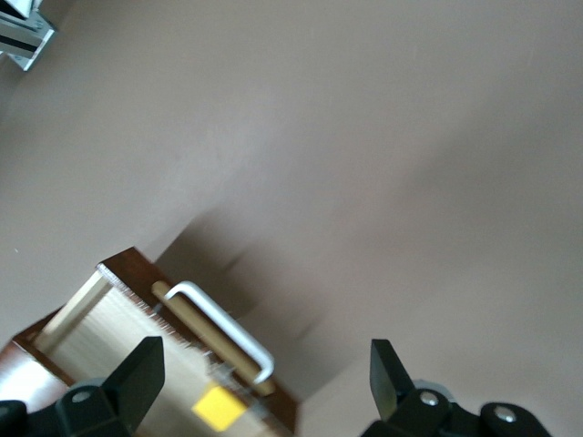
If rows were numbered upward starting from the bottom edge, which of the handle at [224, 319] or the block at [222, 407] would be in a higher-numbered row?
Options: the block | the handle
the handle
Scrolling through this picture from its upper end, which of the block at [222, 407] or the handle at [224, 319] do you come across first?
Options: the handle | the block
the handle
